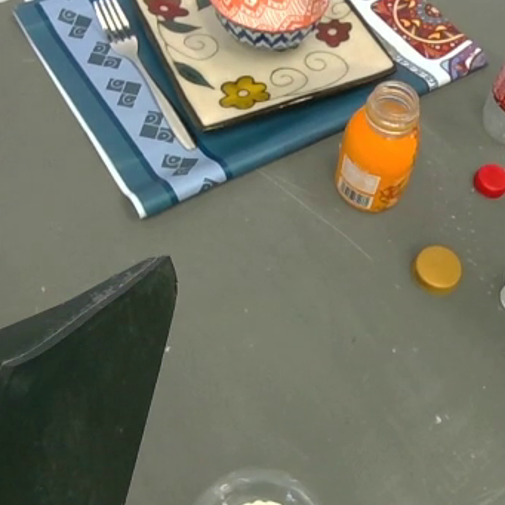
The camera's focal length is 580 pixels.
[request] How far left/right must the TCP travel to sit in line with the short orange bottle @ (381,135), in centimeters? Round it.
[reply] 3 centimeters right
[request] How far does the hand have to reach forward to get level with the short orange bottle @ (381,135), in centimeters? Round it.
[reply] 23 centimeters
